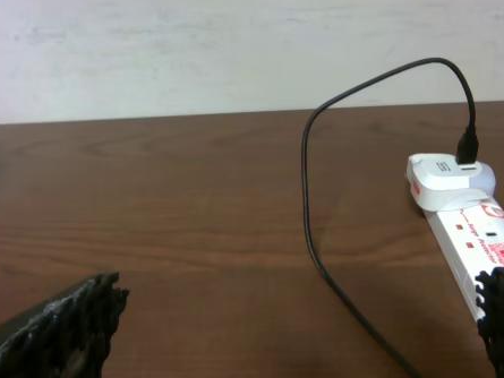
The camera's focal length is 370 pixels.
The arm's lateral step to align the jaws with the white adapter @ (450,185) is 0.139 metres right.
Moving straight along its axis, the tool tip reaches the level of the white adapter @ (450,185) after 0.223 metres.
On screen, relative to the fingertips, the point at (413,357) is lower.
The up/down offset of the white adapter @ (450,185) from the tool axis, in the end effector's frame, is 0.075 metres down.
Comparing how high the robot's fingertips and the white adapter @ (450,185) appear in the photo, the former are lower.
